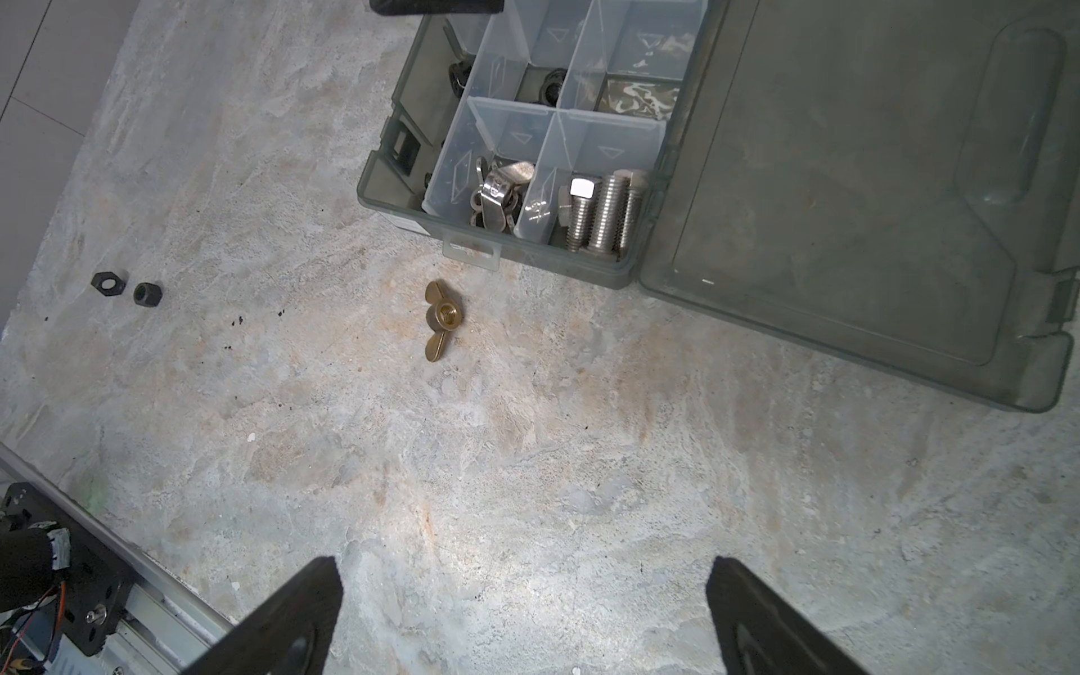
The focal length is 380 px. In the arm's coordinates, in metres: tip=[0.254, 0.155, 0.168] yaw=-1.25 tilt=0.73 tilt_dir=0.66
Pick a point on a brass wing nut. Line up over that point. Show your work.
Brass wing nut: at (440, 318)
Where the gripper would land: (590, 495)
Error right in the image ≈ -0.098 m
Error up in the image ≈ 0.113 m
Image right, in the arm's axes = (cos(yaw), sin(yaw)) = (cos(-1.25), sin(-1.25)) = (0.315, -0.949)
Image up, in the arm's axes = (-sin(yaw), cos(yaw)) = (0.949, 0.315)
Move = error right * image right + error up * image up = -0.098 * (0.315, -0.949) + 0.113 * (0.949, 0.315) = (0.076, 0.129) m
New position = tip + move = (0.254, 0.155) + (0.076, 0.129) = (0.330, 0.284) m
Distance to move = sqrt(0.076^2 + 0.129^2) = 0.150 m
Lined up before the move (within 0.02 m)? 0.150 >= 0.02, so no
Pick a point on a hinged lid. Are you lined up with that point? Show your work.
Hinged lid: at (847, 193)
Where the gripper would land: (590, 495)
Error right in the image ≈ 0.161 m
Error up in the image ≈ 0.167 m
Image right, in the arm's axes = (cos(yaw), sin(yaw)) = (cos(-1.25), sin(-1.25)) = (0.315, -0.949)
Image up, in the arm's axes = (-sin(yaw), cos(yaw)) = (0.949, 0.315)
Move = error right * image right + error up * image up = 0.161 * (0.315, -0.949) + 0.167 * (0.949, 0.315) = (0.209, -0.100) m
New position = tip + move = (0.254, 0.155) + (0.209, -0.100) = (0.463, 0.055) m
Distance to move = sqrt(0.209^2 + (-0.100)^2) = 0.232 m
Lined up (within 0.02 m)? 0.232 >= 0.02, so no
